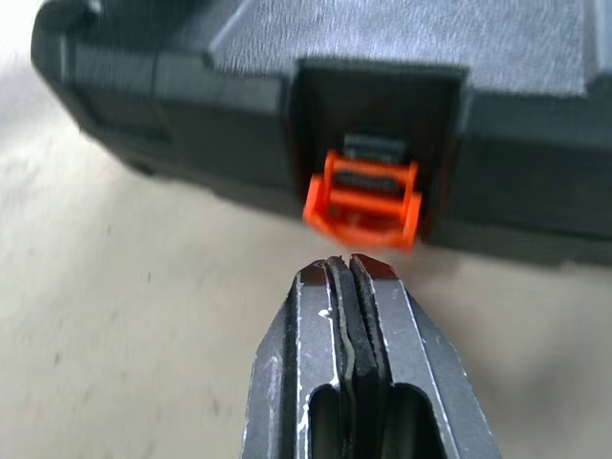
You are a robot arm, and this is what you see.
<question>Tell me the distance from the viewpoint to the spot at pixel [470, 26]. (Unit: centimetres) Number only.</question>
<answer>8.0</answer>
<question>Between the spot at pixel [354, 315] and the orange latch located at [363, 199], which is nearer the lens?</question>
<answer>spot at pixel [354, 315]</answer>
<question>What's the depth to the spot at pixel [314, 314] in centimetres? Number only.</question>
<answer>6.7</answer>
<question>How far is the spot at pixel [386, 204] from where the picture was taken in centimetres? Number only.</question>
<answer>9.2</answer>
